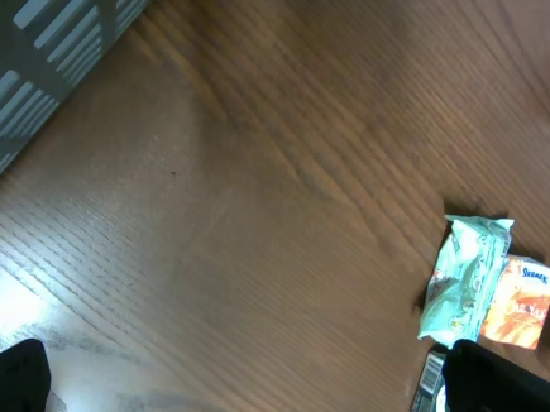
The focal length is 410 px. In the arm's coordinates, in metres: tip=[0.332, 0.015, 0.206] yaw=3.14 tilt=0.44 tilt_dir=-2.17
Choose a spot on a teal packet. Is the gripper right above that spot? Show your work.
Teal packet: at (464, 281)
Where the gripper would land: (167, 237)
Error right in the image ≈ 0.235 m
Error up in the image ≈ -0.038 m
Image right, in the arm's axes = (cos(yaw), sin(yaw)) = (cos(3.14), sin(3.14)) = (-1.000, 0.002)
Image up, in the arm's axes = (-sin(yaw), cos(yaw)) = (-0.002, -1.000)
Move = error right × image right + error up × image up = 0.235 × (-1.000, 0.002) + (-0.038) × (-0.002, -1.000) = (-0.235, 0.038) m
New position = tip + move = (0.332, 0.015) + (-0.235, 0.038) = (0.097, 0.053) m
Length of the move = √((-0.235)² + 0.038²) = 0.238 m
Lined up (within 0.02 m)? 0.238 ≥ 0.02, so no
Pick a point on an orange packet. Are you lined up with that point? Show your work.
Orange packet: at (520, 305)
Where the gripper would land: (167, 237)
Error right in the image ≈ 0.295 m
Error up in the image ≈ -0.062 m
Image right, in the arm's axes = (cos(yaw), sin(yaw)) = (cos(3.14), sin(3.14)) = (-1.000, 0.002)
Image up, in the arm's axes = (-sin(yaw), cos(yaw)) = (-0.002, -1.000)
Move = error right × image right + error up × image up = 0.295 × (-1.000, 0.002) + (-0.062) × (-0.002, -1.000) = (-0.295, 0.063) m
New position = tip + move = (0.332, 0.015) + (-0.295, 0.063) = (0.037, 0.078) m
Length of the move = √((-0.295)² + 0.063²) = 0.302 m
Lined up (within 0.02 m)? 0.302 ≥ 0.02, so no
